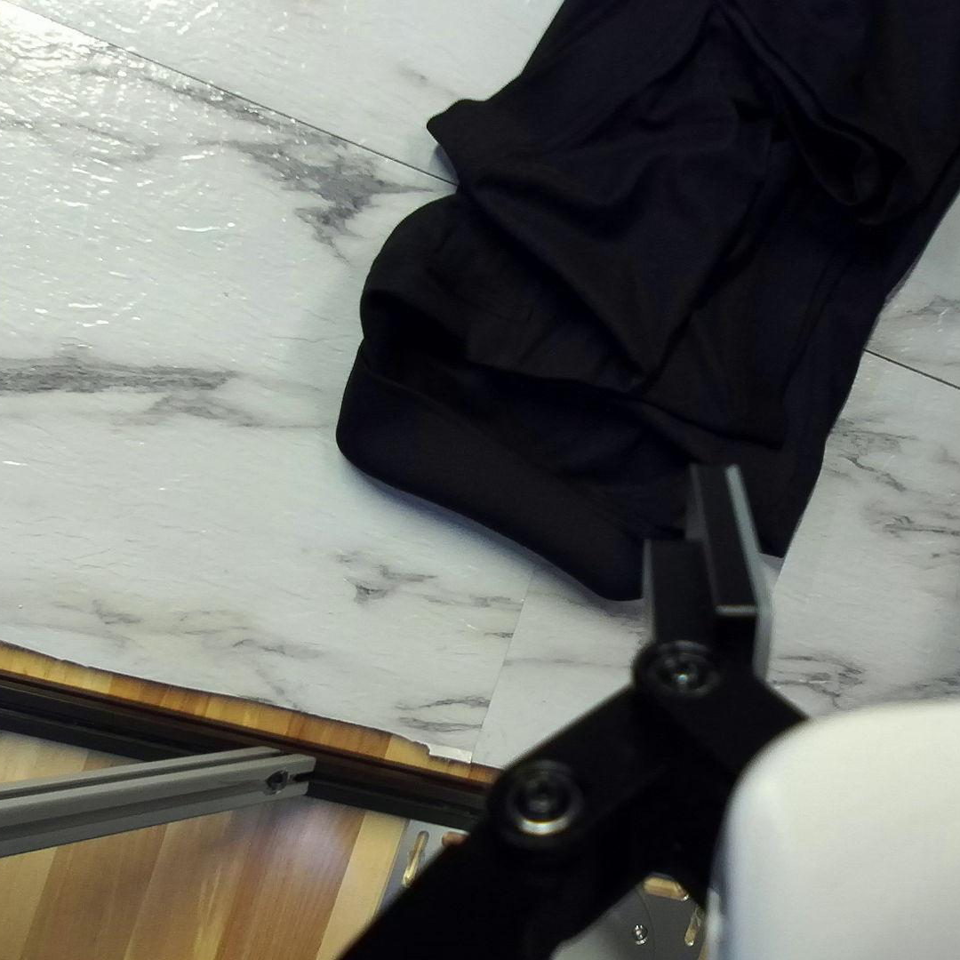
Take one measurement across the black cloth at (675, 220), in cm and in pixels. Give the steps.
Physical size ≈ 24.1 cm
Opposite edges: (450, 108), (874, 320)
Size in the image = √((874 − 450)² + (320 − 108)²) = 474 px
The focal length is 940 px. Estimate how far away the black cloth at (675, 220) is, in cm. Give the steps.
Depth = focal length × physical size ÷ size in the image = 940 × 24.1 ÷ 474 = 47.8 cm
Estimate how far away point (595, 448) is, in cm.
47.2
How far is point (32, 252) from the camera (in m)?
0.411
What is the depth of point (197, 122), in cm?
42.1
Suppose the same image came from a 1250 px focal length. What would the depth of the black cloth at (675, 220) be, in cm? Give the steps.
Depth = focal length × physical size ÷ size in the image = 1250 × 24.1 ÷ 474 = 63.6 cm
